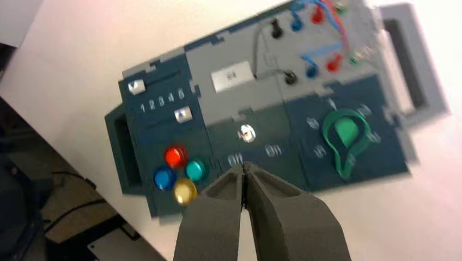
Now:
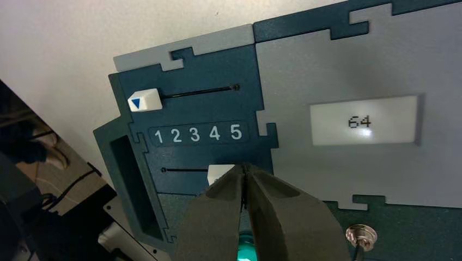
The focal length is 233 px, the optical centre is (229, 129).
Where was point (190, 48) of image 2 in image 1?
[159, 60]
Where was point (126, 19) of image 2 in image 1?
hidden
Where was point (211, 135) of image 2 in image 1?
[169, 98]
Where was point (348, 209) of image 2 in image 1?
[238, 120]
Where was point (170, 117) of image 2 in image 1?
[149, 94]
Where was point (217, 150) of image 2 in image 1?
[173, 107]
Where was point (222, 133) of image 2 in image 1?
[174, 96]
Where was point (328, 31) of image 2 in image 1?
[211, 42]
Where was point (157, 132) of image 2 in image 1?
[142, 105]
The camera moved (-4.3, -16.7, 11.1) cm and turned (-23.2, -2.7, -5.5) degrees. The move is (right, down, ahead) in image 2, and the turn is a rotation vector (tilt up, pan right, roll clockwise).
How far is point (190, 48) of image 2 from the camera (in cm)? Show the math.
In image 1: (159, 60)
Lens distortion: small
Corrected for the turn = (159, 60) rotated by (23.2, 2.7, 5.5) degrees = (169, -70)
Parallax in y = -70 − 48 = -118 px
Pixels from centre = -70 − 129 = -199 px
Depth = (focal length × move down − pixels from centre × move ahead) / parallax = (233 × (-16.7) − (-199) × 11.1) / (-118) = (-3891.1 − (-2208.9)) / (-118) = -1682.2 / (-118) = 14.3 cm
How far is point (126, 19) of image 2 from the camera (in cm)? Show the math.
In image 1: hidden, so can't triangulate
Depth ≈ 24.3 cm
